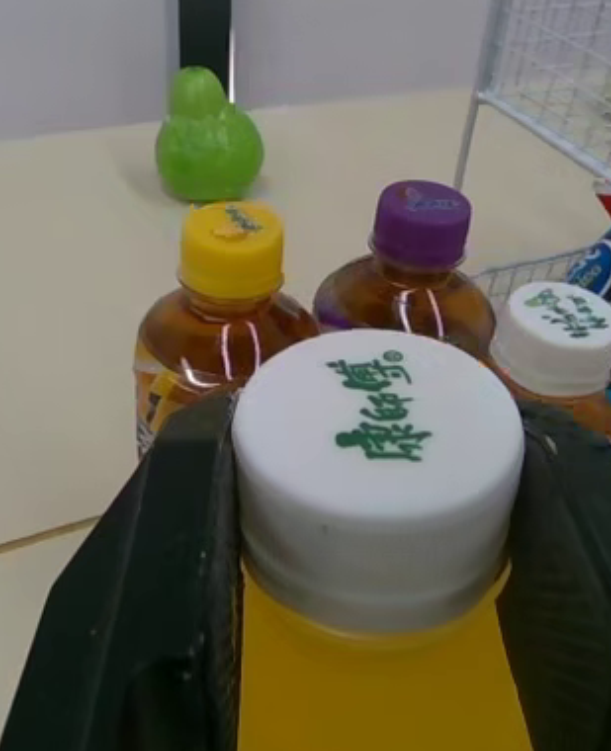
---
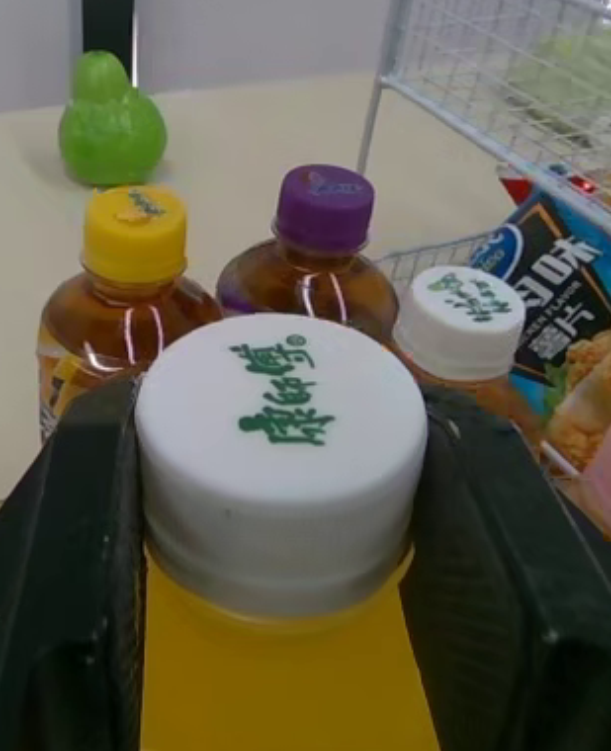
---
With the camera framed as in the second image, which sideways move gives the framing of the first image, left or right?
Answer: left
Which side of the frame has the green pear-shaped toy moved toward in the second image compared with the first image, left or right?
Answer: left
